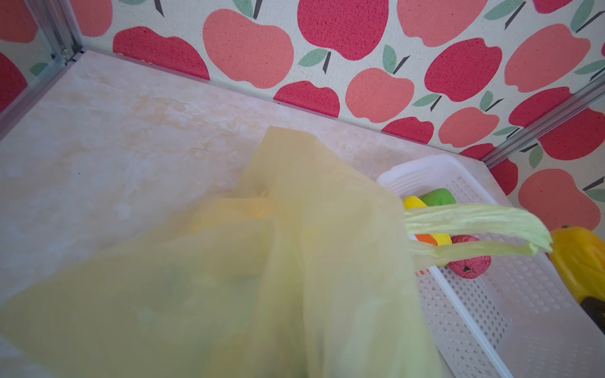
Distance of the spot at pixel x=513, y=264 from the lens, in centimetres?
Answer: The camera is 38.7 centimetres from the spot at pixel x=513, y=264.
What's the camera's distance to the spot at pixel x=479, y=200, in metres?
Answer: It's about 0.413 metres away.
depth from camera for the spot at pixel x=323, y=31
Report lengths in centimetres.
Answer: Looks like 43.7 centimetres.
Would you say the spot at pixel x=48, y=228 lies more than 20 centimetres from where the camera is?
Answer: yes
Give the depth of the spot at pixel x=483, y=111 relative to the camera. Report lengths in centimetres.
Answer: 61.7 centimetres or so.
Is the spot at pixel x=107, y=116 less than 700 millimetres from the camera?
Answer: yes
